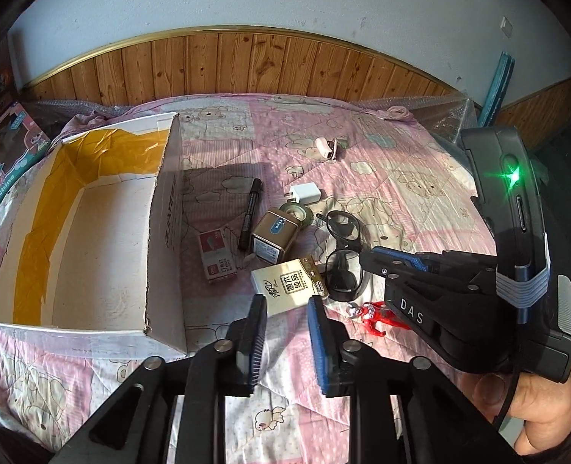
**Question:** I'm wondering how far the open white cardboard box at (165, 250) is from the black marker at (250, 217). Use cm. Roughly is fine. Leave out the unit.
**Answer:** 15

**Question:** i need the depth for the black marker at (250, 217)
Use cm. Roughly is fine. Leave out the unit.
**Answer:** 33

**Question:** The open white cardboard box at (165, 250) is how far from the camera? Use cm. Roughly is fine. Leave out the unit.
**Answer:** 20

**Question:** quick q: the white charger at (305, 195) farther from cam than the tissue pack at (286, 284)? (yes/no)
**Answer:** yes

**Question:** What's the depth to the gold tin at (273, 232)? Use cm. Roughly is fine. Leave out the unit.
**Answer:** 28

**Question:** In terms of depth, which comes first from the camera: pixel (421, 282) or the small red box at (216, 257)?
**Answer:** pixel (421, 282)

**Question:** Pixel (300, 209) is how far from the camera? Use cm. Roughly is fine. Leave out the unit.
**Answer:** 36

